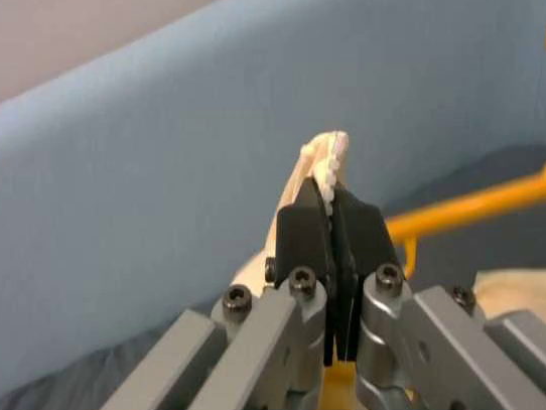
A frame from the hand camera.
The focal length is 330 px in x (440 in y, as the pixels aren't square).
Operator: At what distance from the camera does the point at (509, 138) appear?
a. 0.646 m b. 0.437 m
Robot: a. 0.646 m
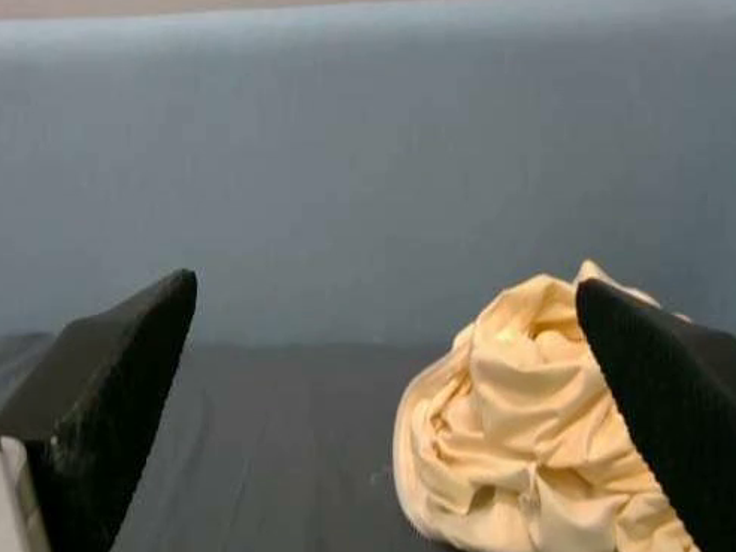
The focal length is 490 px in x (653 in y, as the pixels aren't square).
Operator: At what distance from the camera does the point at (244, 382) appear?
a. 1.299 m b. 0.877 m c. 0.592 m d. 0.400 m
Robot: c. 0.592 m
